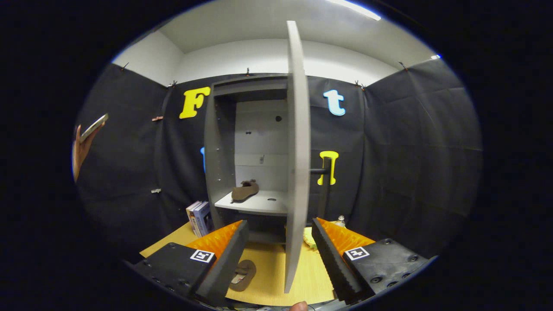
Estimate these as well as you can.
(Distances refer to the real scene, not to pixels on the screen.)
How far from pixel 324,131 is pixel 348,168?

0.383 m

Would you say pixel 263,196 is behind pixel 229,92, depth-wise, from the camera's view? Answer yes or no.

yes

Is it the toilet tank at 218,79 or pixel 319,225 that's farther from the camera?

no toilet tank visible

